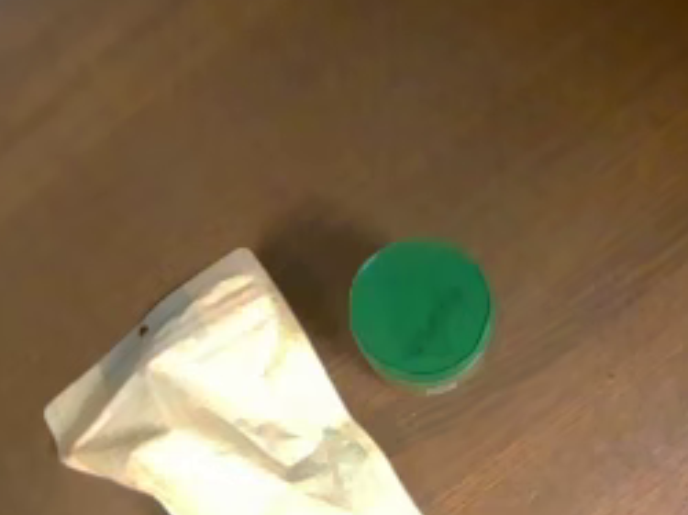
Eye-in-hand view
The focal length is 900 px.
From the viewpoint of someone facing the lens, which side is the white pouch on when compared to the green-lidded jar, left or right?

right

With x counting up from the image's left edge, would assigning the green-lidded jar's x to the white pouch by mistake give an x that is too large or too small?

too large

